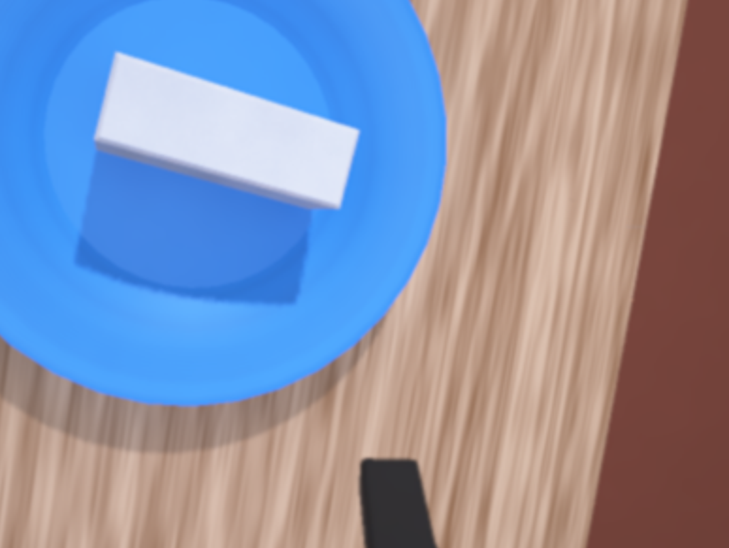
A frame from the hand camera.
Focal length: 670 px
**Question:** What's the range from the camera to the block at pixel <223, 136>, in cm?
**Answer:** 19.0

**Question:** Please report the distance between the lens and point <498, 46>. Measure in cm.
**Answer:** 26.5

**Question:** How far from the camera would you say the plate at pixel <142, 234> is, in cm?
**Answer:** 21.9

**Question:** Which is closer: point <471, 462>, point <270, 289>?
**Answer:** point <270, 289>

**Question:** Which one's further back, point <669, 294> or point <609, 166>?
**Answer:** point <669, 294>

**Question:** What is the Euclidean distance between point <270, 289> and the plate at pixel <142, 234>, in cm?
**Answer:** 4.8

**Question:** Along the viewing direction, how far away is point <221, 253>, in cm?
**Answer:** 23.0

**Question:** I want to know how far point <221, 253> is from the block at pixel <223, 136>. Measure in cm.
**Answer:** 5.2

